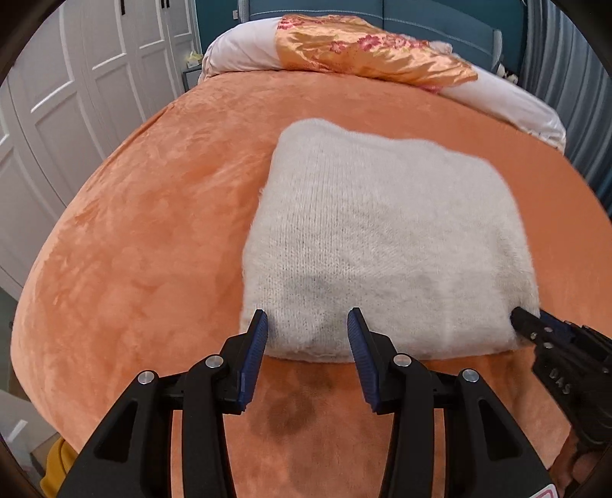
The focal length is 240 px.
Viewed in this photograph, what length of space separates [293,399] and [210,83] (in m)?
0.927

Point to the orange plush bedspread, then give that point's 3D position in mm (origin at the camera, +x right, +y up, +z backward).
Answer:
(152,229), at (-173, 31, -224)

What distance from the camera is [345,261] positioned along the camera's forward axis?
132 millimetres

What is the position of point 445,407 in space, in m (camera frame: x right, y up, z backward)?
(0.050, -0.054, -0.061)

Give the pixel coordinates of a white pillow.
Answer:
[244, 50]

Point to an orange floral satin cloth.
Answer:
(363, 53)

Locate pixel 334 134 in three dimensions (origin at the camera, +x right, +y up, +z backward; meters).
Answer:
(0.027, 0.120, -0.209)

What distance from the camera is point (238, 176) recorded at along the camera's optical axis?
0.900 feet

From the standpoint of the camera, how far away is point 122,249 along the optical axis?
0.207 m

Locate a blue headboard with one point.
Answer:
(439, 19)

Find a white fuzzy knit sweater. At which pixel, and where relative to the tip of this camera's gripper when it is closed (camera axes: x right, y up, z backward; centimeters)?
[382, 238], offset (4.6, 4.6, -0.9)

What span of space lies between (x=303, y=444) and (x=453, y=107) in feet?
2.817

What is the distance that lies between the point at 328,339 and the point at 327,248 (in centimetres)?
5.1

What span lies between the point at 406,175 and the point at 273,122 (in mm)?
302

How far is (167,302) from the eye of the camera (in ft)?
0.575

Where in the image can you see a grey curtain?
(565, 77)

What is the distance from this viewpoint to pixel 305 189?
0.152 metres

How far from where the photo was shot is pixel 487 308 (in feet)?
0.396

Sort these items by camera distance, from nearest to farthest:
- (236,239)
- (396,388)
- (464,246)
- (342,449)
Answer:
1. (396,388)
2. (342,449)
3. (464,246)
4. (236,239)

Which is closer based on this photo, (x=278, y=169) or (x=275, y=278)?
(x=275, y=278)

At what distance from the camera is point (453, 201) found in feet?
0.532

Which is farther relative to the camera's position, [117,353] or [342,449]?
[117,353]

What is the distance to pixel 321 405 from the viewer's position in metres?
0.135
